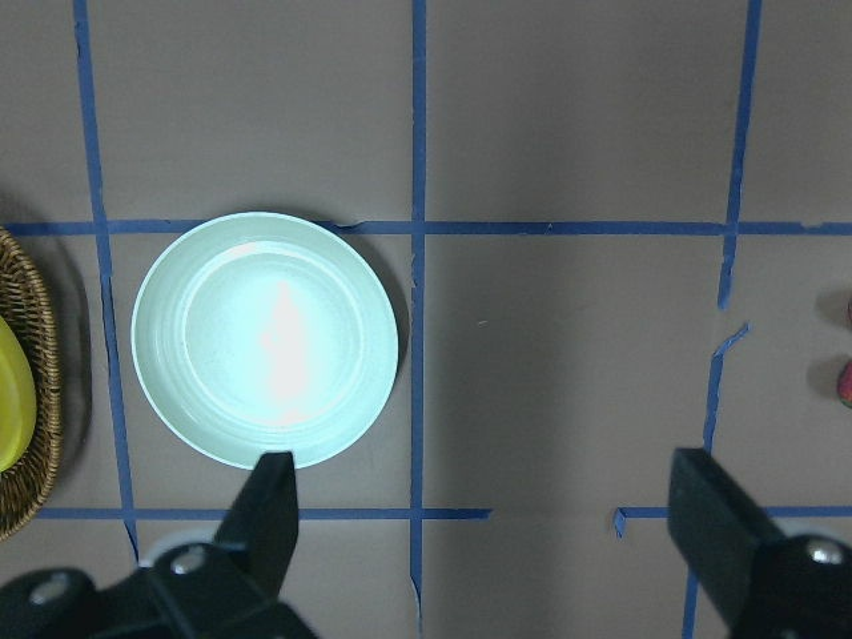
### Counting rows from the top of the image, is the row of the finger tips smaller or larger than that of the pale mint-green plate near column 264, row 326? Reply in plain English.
The row number is larger for the finger tips.

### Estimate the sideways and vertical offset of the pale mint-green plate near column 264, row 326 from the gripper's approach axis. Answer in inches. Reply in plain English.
To center the pale mint-green plate near column 264, row 326 on the tool axis, the gripper moves 5.9 inches left and 1.3 inches down.

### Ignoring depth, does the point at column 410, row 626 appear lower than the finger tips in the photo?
Yes.

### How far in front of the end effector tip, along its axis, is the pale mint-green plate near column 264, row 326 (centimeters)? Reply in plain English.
The forward offset of the pale mint-green plate near column 264, row 326 from the gripper's fingertips along the gripper's axis is 31.0 centimeters.

